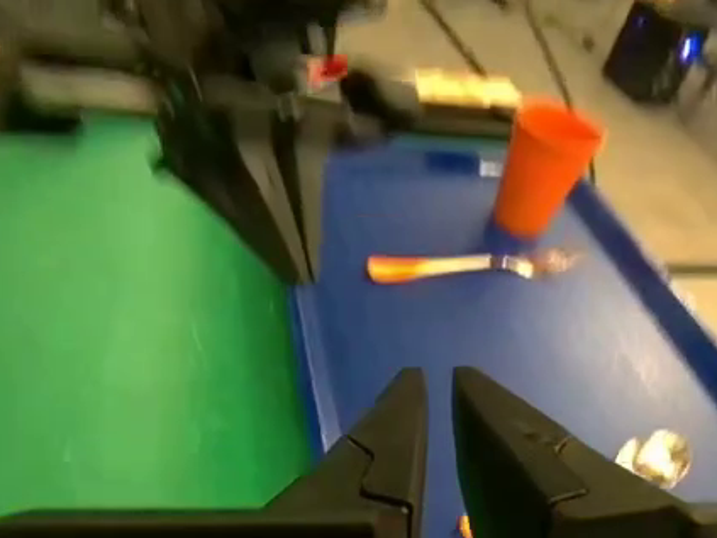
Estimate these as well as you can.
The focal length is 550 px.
> the cup, width
(in inches)
The breadth of the cup is about 2.5 in.
> If you measured straight from the fork at (392, 270) to the cup at (555, 145) with a ruler, what would you get in inches?
The distance from the fork at (392, 270) to the cup at (555, 145) is 6.8 in.
> What would a ruler say the cup is, lengthwise in inches?
Measured along its longest side, the cup is about 4.8 in.
> i need the depth for the cup
(in inches)
From the viewpoint of this photo, the cup is 18.2 in away.
